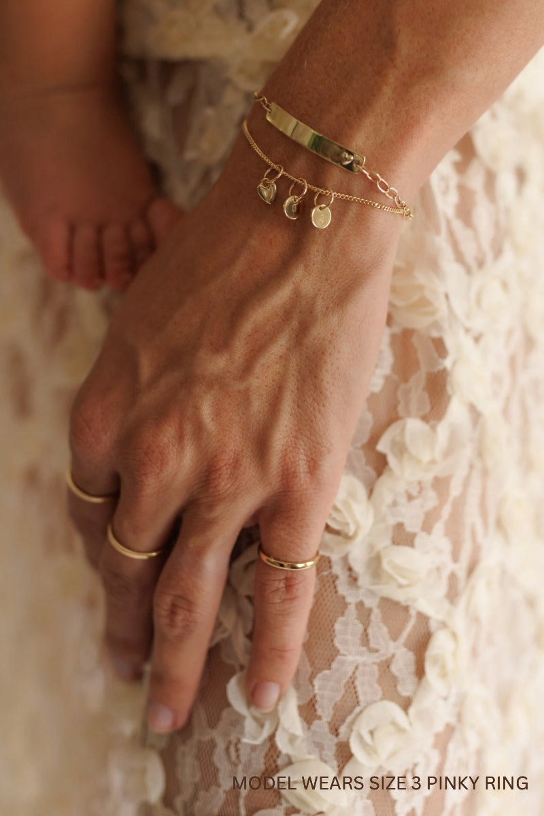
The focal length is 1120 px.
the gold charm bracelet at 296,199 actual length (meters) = 0.055
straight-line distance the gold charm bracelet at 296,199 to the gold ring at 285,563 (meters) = 0.106
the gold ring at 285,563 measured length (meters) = 0.016
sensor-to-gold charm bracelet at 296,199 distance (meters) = 0.327
